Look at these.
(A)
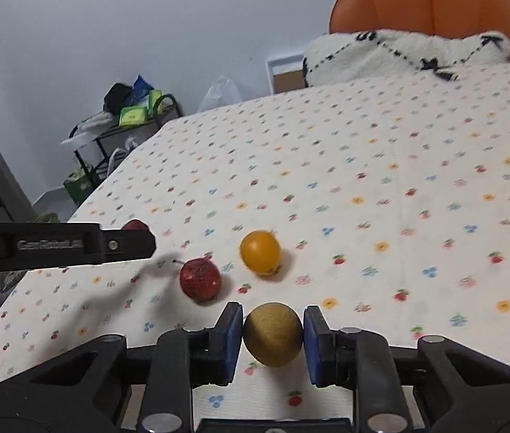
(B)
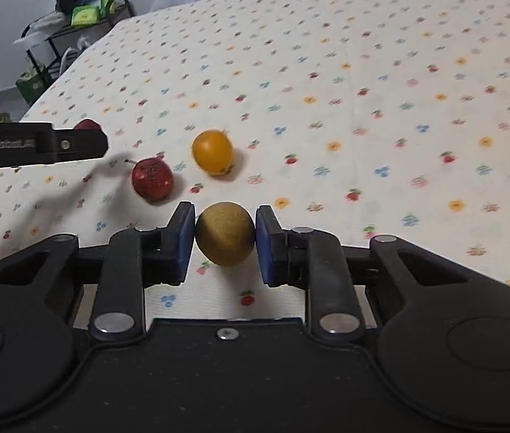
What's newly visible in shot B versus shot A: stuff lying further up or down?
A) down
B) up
A)
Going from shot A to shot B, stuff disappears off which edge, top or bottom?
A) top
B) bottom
A)
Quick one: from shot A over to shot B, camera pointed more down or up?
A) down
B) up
A)
